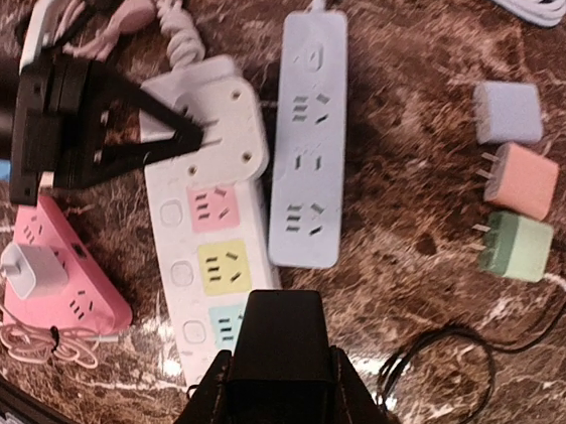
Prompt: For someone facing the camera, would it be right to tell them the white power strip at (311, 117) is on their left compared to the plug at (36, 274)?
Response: Yes.

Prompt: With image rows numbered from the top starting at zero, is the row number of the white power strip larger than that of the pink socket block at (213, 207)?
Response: No.

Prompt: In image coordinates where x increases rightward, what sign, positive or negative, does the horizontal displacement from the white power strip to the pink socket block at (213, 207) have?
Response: Negative.

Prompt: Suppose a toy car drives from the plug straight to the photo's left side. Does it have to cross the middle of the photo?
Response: No.

